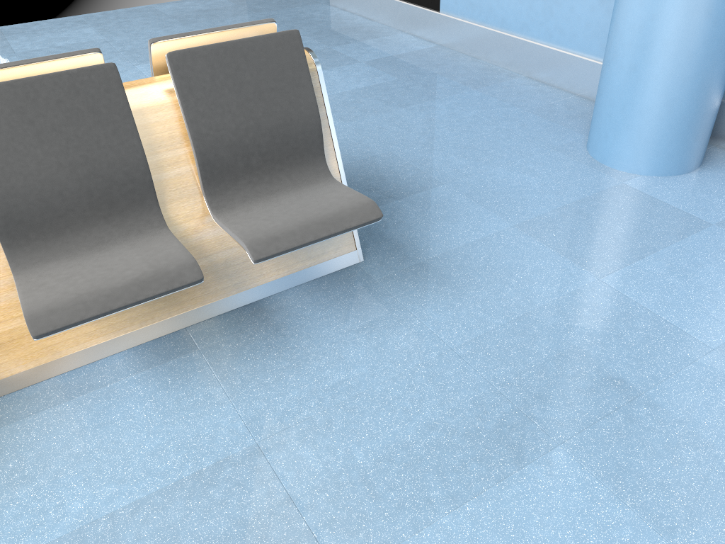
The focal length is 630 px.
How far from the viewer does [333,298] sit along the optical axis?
7.95 feet

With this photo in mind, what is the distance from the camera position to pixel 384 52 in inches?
199

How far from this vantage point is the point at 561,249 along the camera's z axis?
266 cm

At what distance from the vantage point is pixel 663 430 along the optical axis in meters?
1.86

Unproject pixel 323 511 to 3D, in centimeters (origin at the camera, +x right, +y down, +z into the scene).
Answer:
(-10, 63, 167)

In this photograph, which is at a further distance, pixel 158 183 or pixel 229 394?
pixel 158 183

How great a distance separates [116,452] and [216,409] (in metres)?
0.31

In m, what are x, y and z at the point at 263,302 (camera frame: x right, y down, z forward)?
(-0.38, 0.12, 2.41)

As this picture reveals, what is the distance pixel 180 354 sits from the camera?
218cm

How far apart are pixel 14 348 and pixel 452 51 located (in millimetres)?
4058

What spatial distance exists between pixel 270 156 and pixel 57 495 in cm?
129

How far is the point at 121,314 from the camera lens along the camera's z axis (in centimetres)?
218

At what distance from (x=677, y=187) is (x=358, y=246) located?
1.67m

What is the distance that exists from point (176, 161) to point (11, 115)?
1.69 feet

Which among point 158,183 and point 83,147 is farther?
point 158,183

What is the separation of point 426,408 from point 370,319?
0.47 meters

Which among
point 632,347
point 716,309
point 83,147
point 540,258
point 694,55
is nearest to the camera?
point 83,147

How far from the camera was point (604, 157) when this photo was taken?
10.8 feet

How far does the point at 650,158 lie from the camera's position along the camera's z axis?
314 centimetres

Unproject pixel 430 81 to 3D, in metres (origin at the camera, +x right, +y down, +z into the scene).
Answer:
(0.48, -1.35, 4.44)

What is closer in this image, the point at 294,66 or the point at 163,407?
the point at 163,407

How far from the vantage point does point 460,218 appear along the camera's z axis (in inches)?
114

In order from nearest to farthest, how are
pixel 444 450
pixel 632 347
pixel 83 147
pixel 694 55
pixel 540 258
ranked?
pixel 444 450 → pixel 83 147 → pixel 632 347 → pixel 540 258 → pixel 694 55
